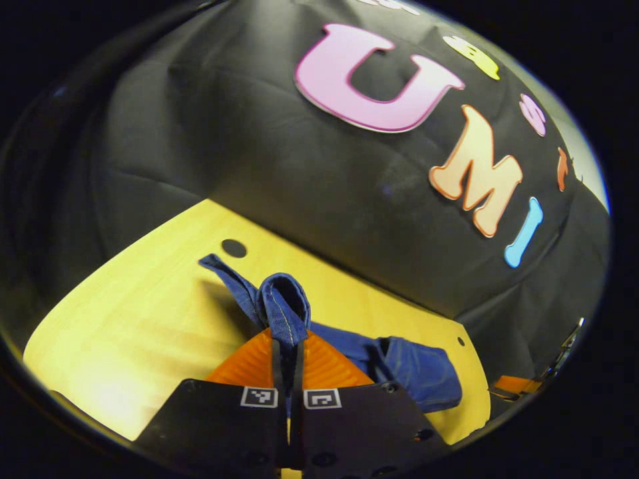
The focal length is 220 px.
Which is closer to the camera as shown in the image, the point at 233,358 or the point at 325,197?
the point at 233,358

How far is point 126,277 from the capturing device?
0.202m

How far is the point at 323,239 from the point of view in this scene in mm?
499

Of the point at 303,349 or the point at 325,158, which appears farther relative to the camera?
the point at 325,158

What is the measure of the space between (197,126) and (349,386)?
20.58 inches

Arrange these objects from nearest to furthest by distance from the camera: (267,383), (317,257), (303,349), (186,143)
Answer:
(267,383)
(303,349)
(186,143)
(317,257)

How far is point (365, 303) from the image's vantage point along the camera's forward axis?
18.92 inches

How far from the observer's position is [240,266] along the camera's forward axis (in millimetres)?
366

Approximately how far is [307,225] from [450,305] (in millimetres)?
579

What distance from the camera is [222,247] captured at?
37.8 centimetres

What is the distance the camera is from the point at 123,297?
0.583 feet

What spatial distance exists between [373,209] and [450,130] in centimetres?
27.6

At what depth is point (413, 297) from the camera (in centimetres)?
59.2

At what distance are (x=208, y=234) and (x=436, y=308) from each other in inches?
28.34

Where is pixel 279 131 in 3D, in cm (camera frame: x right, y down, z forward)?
(-7.2, -24.0, 36.1)

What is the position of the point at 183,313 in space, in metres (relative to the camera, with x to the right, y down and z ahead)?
(-0.177, 0.111, 0.224)

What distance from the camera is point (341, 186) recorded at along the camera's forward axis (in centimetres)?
42.1
